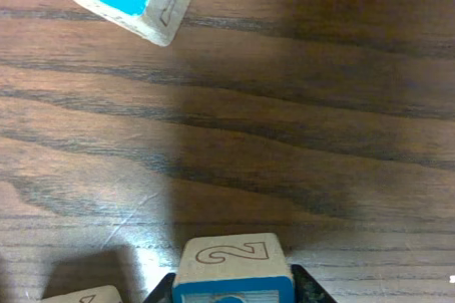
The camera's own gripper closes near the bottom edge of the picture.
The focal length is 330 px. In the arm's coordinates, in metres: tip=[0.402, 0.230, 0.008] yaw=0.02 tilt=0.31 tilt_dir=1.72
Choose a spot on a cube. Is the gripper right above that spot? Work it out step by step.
Cube: at (234, 300)
Spot straight below the gripper: (224, 298)
Gap right in the image ≈ 0.003 m
Gap up in the image ≈ 0.007 m
Image right, in the arm's axes = (cos(yaw), sin(yaw)) = (cos(0.02), sin(0.02)) = (1.000, 0.020)
Image up, in the arm's axes = (-sin(yaw), cos(yaw)) = (-0.020, 1.000)
Move = gap right · image right + gap up · image up = 0.003 · (1.000, 0.020) + 0.007 · (-0.020, 1.000) = (0.003, 0.007) m
Target = tip + move = (0.402, 0.230) + (0.003, 0.007) = (0.405, 0.237) m
Length of the move = √(0.003² + 0.007²) = 0.008 m
Lined up (within 0.02 m)? 0.008 < 0.02, so yes
